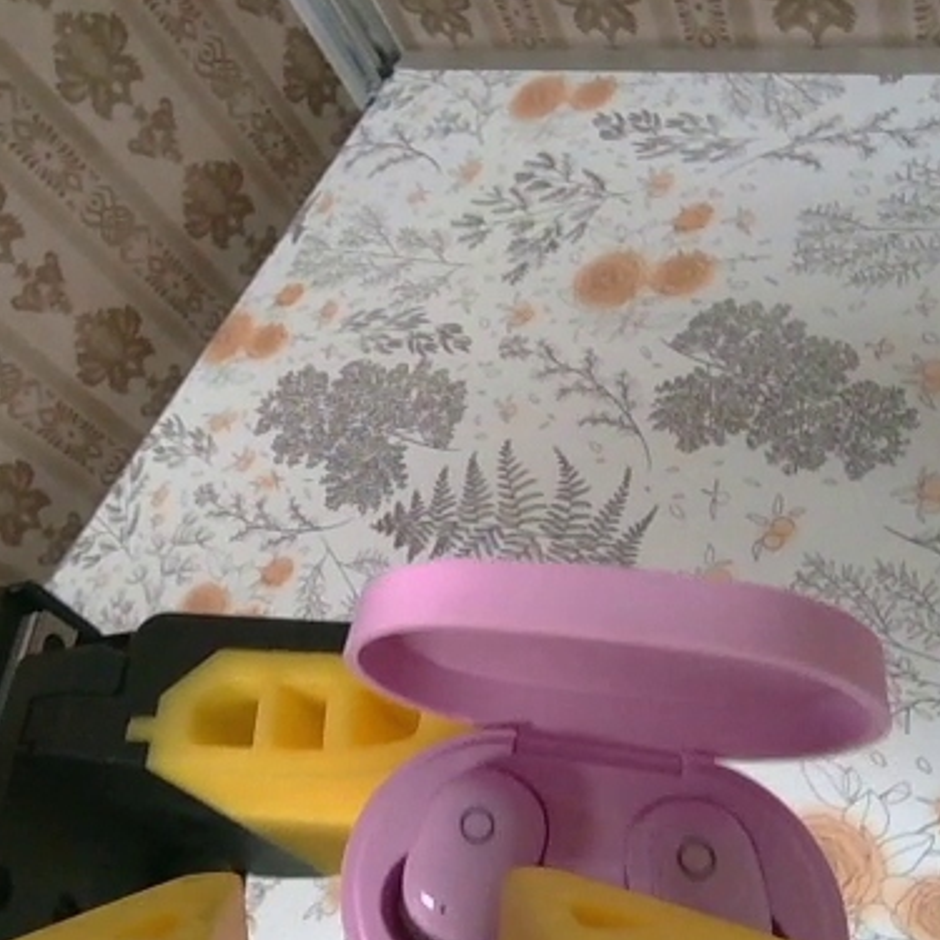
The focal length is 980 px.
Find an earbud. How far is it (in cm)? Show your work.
Location: (485, 825)
Endpoints: (421, 936), (517, 780)
Apparent span = √((517 − 421)² + (936 − 780)²) = 183 px
Real span ≈ 2.1 cm
Distance from the camera = focal length × real span / apparent span = 980 × 2.1 / 183 = 11.2 cm
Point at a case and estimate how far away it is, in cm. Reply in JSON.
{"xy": [612, 683], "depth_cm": 12.6}
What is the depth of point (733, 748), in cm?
12.2
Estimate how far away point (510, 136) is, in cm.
64.8
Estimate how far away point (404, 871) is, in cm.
11.6
